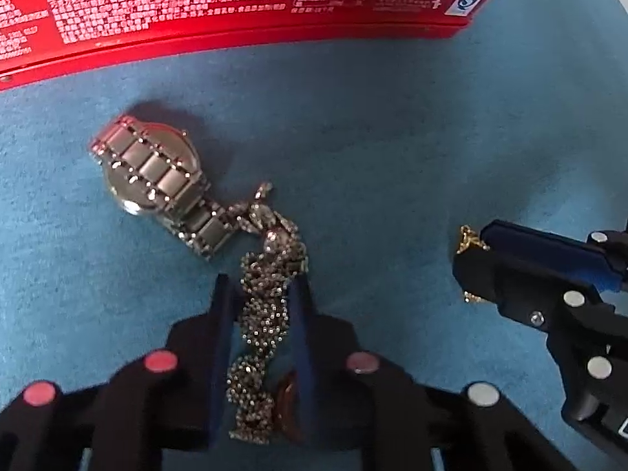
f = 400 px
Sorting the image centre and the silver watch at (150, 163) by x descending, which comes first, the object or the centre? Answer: the centre
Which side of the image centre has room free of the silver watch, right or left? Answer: right
